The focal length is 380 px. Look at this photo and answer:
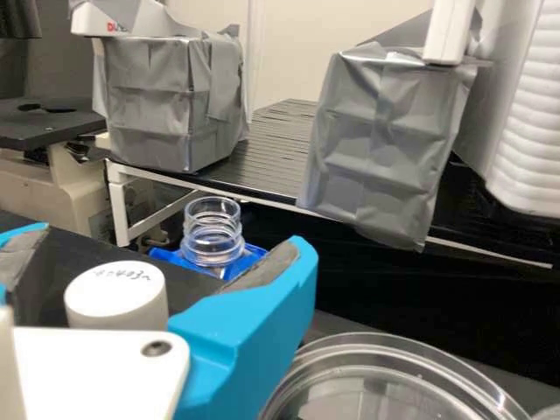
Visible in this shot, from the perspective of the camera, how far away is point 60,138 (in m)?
0.382

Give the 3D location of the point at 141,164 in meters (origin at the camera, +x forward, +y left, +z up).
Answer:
(0.361, 0.130, 0.044)

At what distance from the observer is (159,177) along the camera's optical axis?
0.365m

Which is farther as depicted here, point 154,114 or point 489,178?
point 154,114

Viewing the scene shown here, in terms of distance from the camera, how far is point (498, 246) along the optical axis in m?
0.272

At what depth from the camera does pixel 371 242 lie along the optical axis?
20.49 inches

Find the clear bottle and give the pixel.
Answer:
[213, 232]

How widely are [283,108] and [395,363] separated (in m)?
0.600

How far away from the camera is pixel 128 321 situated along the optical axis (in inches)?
5.64

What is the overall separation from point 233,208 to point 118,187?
206mm

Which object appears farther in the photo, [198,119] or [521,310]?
[521,310]

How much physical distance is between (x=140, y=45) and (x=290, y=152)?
0.629 feet

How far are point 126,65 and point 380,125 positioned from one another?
226mm

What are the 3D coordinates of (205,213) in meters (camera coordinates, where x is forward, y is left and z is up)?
(0.239, 0.047, -0.002)

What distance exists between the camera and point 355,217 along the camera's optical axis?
27.4 centimetres

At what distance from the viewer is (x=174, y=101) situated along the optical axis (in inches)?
12.76

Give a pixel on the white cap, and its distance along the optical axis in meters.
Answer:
(115, 299), 0.148 meters

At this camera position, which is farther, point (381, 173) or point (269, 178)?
point (269, 178)

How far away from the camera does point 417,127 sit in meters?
0.234
